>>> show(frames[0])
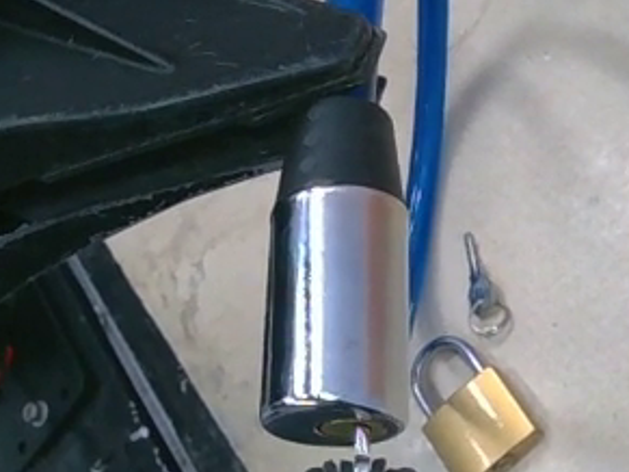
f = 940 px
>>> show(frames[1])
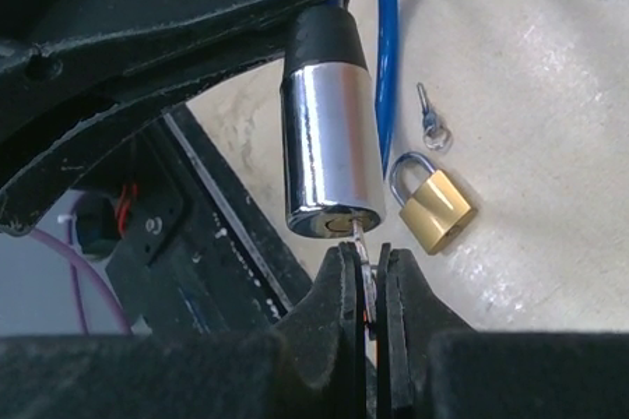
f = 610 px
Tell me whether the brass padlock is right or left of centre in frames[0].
right

